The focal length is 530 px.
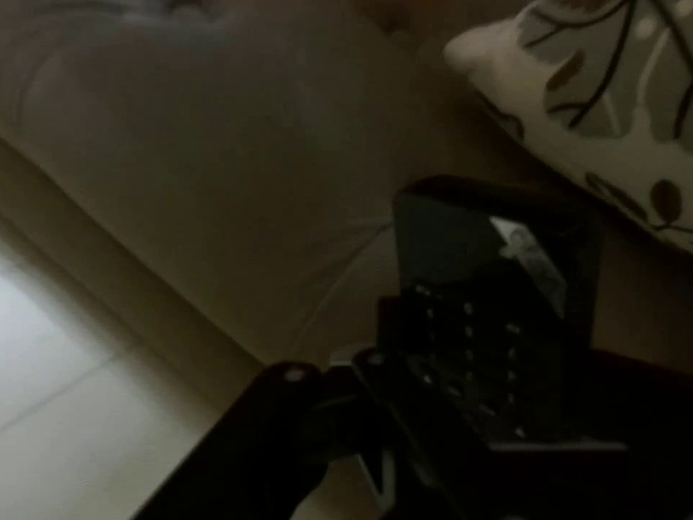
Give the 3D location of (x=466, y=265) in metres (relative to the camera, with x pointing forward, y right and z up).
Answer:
(0.130, 0.030, -0.001)

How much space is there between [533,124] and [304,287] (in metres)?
0.135

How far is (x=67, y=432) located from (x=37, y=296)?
85mm

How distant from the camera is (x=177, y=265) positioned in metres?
0.256

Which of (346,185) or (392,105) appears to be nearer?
(346,185)

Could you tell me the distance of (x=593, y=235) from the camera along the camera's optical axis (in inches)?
4.75

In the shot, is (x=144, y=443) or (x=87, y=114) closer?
(x=87, y=114)

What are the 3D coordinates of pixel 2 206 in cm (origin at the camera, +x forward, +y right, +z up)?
(32.8, -20.0, 3.1)

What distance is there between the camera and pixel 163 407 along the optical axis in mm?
308

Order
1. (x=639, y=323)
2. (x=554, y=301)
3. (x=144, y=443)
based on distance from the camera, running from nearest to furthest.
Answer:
1. (x=554, y=301)
2. (x=639, y=323)
3. (x=144, y=443)

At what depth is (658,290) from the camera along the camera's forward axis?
0.866 feet

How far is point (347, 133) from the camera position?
0.278 m

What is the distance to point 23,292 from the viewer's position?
1.051 feet

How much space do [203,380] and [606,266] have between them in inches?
9.10

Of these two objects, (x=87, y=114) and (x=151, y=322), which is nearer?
(x=87, y=114)

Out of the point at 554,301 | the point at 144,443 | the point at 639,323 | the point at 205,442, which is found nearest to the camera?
the point at 205,442

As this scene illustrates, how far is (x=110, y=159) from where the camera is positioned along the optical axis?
0.833 ft

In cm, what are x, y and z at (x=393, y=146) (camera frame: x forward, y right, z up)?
(28.1, 2.5, 6.1)

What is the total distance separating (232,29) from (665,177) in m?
0.233

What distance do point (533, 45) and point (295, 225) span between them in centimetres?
13.8

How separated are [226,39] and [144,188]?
9.8 centimetres

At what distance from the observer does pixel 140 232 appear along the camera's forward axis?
25.7 cm

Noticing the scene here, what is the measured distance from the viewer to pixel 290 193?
0.257 m
